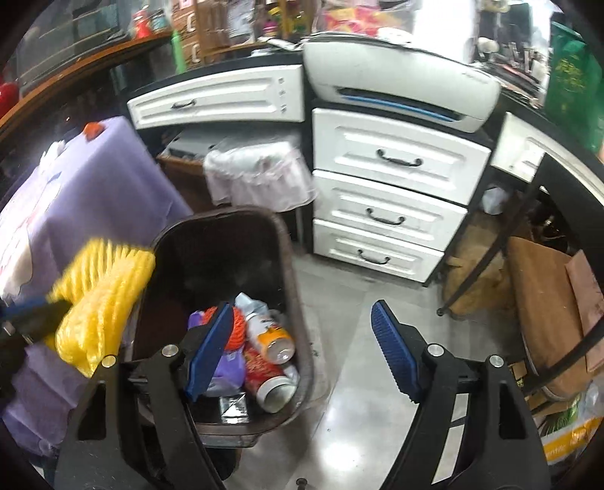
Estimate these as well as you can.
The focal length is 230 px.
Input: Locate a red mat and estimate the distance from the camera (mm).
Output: I can't spot any red mat.
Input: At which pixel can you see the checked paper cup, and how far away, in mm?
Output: No checked paper cup in view, so I can't say.
Input: Distance from the surface at 355,132 to the printer at 400,83 in mm? Use a full sentence.
Output: The estimated distance from the surface at 355,132 to the printer at 400,83 is 173 mm.
Input: I need to know: is the surface at 263,168 nearer the camera than the surface at 417,378 is? Write 1 for yes and 0 for no.
Output: 0
